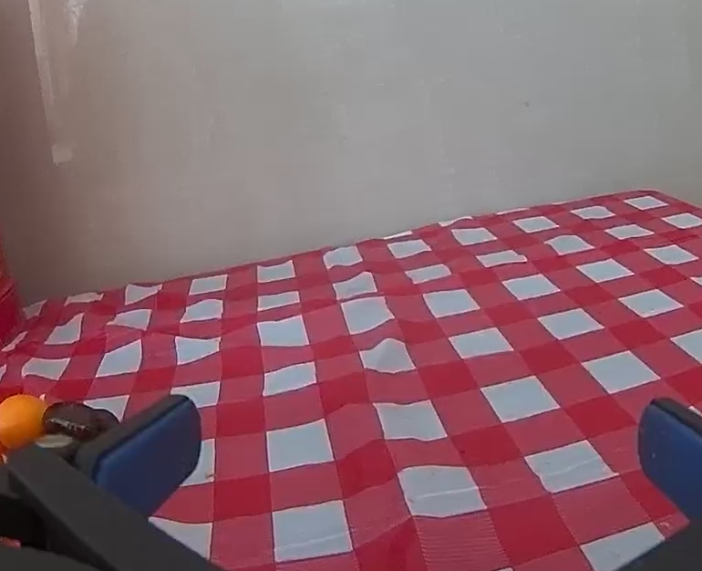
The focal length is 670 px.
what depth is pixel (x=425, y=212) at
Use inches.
23.8
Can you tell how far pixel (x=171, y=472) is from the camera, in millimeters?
122
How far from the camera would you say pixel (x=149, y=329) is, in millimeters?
464
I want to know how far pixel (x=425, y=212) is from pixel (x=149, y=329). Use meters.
0.269
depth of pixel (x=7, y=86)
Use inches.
20.2
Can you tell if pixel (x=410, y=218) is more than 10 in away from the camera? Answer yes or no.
yes
